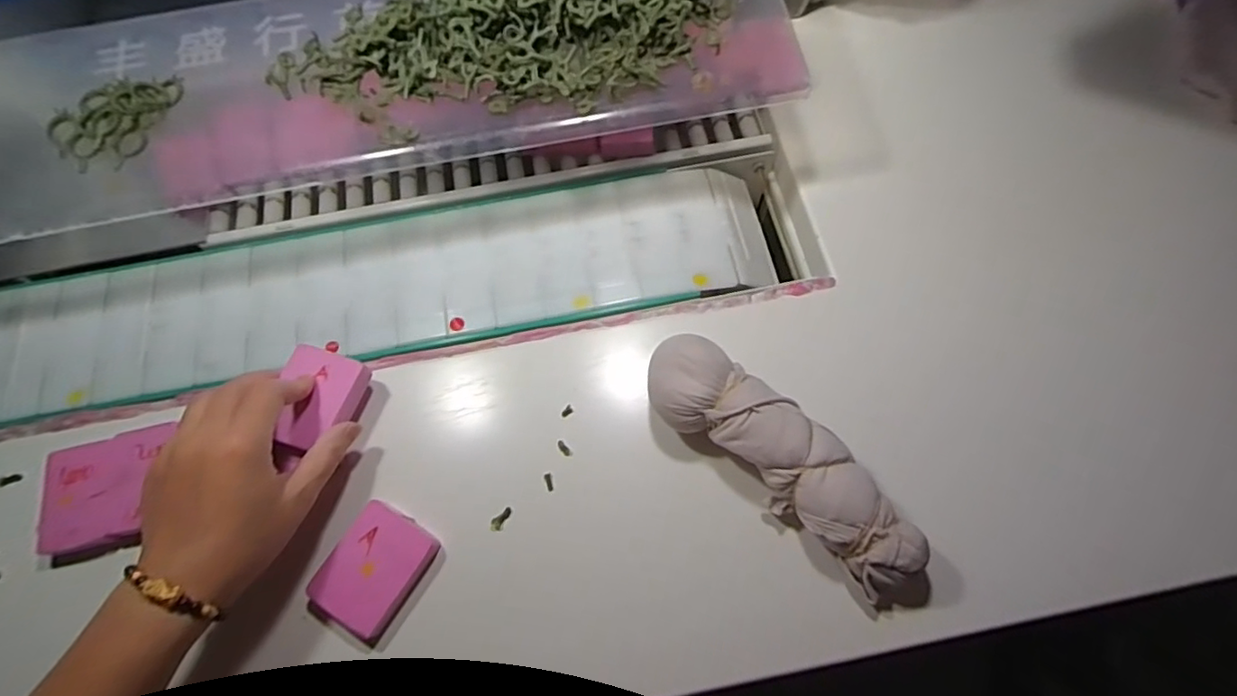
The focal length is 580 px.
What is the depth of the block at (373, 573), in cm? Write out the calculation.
Endpoints: (408, 516), (336, 623)
Real span ≈ 8.5 cm
Apparent span = √((408 − 336)² + (623 − 516)²) = 129 px
Depth = focal length × real span / apparent span = 580 × 8.5 / 129 = 38.2 cm
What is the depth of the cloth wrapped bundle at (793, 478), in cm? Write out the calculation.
Endpoints: (657, 346), (929, 588)
Real span ≈ 23.6 cm
Apparent span = √((929 − 657)² + (588 − 346)²) = 364 px
Depth = focal length × real span / apparent span = 580 × 23.6 / 364 = 37.6 cm
